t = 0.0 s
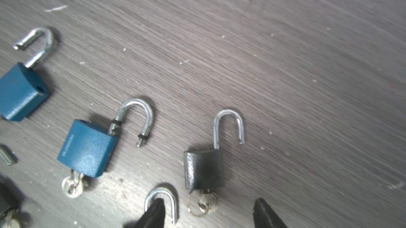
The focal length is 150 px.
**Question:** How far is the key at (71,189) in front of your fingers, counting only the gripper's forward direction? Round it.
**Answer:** 3 cm

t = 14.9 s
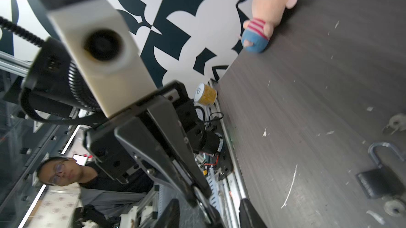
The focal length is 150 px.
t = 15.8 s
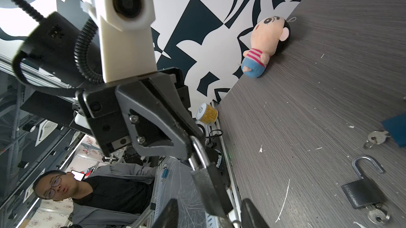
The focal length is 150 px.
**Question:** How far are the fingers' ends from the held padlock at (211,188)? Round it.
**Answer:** 1 cm

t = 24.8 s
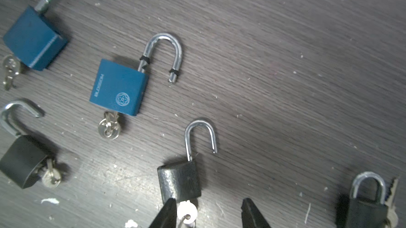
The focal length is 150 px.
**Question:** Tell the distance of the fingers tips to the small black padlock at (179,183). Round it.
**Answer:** 4 cm

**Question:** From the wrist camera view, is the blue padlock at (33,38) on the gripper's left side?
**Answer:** Yes

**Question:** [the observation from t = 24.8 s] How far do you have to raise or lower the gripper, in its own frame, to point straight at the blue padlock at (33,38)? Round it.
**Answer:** 9 cm up

